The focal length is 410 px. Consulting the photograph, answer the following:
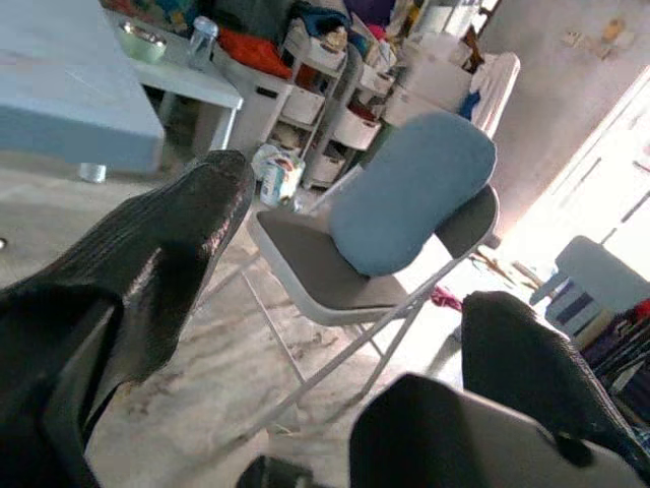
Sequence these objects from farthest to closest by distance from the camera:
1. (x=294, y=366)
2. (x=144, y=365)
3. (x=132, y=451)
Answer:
(x=294, y=366)
(x=132, y=451)
(x=144, y=365)

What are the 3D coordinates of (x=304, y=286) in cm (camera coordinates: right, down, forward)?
(-4.2, 9.9, 85.4)

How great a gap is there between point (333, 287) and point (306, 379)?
1.273 feet

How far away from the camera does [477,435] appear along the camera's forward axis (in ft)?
0.153

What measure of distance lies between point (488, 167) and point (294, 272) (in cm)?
48.2

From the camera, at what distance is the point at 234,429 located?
0.957m

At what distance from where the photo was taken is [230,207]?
77mm

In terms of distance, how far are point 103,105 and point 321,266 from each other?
55.9 cm

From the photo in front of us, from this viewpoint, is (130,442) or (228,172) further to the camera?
(130,442)

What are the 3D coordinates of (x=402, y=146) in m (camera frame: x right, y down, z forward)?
(0.203, -0.237, 1.069)

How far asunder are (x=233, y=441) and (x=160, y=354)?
3.221ft

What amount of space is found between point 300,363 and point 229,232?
115.2 cm

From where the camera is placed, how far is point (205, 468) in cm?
87.2

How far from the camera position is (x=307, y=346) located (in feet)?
4.052

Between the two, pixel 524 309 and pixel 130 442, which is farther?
pixel 130 442

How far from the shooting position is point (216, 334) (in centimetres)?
118.9

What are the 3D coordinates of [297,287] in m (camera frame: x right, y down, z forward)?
(-0.057, 0.102, 0.860)

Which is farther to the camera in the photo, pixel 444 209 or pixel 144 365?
pixel 444 209

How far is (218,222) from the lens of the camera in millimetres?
71

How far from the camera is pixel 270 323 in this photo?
4.151 feet

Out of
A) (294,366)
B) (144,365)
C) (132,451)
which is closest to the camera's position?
(144,365)

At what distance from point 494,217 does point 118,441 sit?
937 millimetres

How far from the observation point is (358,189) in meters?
1.095
